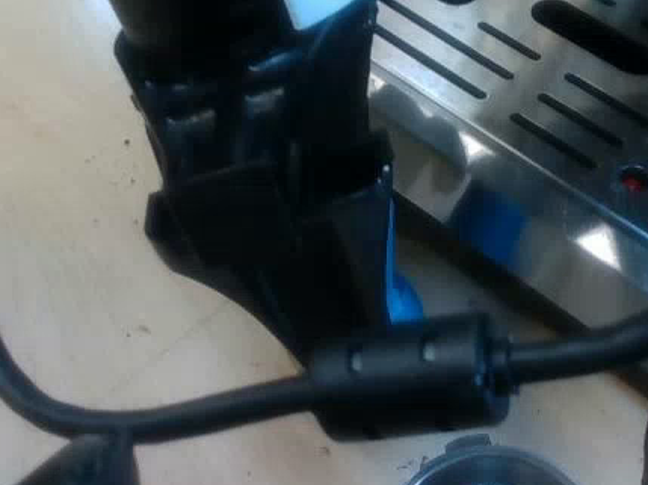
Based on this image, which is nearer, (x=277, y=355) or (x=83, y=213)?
(x=277, y=355)

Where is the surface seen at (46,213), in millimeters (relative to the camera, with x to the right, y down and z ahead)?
(-110, -11, 378)

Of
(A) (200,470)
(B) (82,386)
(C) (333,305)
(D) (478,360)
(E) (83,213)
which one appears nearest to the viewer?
(D) (478,360)

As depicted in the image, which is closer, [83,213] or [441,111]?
[441,111]

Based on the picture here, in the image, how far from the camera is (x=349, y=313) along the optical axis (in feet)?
0.742

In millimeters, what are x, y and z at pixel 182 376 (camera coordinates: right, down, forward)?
(-49, 47, 324)

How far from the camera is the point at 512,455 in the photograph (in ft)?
0.842

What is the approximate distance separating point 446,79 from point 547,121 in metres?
0.041

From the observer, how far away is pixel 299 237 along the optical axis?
20.2cm

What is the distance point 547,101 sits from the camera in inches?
13.09

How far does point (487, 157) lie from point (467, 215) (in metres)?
0.022

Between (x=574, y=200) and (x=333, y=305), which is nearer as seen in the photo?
(x=333, y=305)

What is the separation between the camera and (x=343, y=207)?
0.659 ft

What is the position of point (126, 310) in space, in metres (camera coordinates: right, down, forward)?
(-0.072, 0.025, 0.344)

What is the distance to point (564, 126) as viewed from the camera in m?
0.321

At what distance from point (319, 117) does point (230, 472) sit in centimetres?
14.2

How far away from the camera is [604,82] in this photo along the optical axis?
33.6cm

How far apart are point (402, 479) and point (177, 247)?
132 mm

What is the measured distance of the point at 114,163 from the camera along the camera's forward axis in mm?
396

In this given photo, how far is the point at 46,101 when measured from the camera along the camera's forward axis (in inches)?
16.67

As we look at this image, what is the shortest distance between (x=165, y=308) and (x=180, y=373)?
0.030 m

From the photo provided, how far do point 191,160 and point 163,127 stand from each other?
1.1 centimetres

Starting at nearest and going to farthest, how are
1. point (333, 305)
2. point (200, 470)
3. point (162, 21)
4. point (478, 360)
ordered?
point (478, 360)
point (162, 21)
point (333, 305)
point (200, 470)
